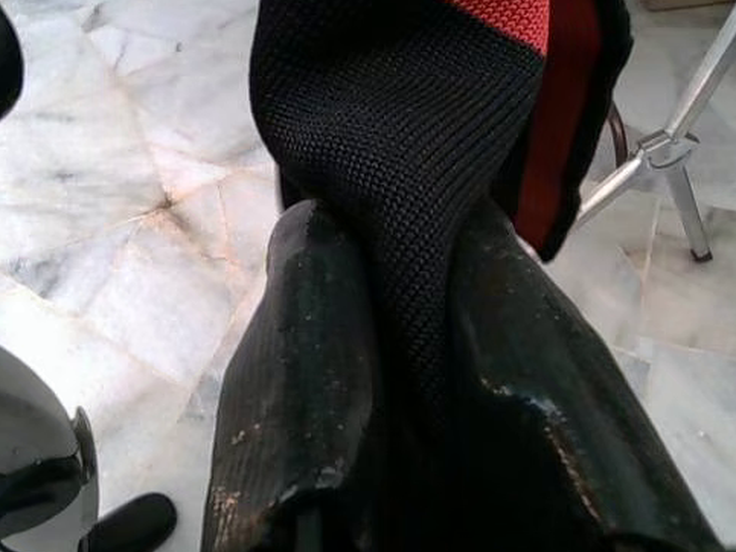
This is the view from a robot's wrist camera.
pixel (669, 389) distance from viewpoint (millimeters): 952
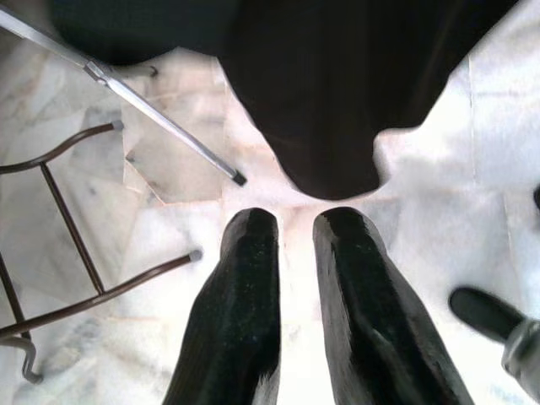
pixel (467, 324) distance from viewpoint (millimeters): 625
